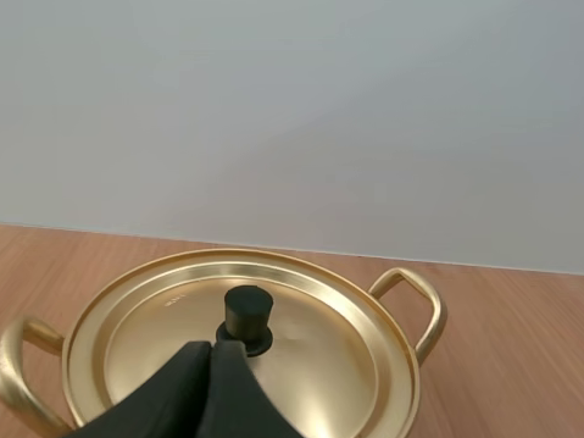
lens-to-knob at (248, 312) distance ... 206 millimetres
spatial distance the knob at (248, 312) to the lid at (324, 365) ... 52 millimetres
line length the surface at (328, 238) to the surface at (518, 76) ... 203 millimetres
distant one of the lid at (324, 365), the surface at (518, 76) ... The surface at (518, 76)
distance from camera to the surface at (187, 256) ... 286 millimetres
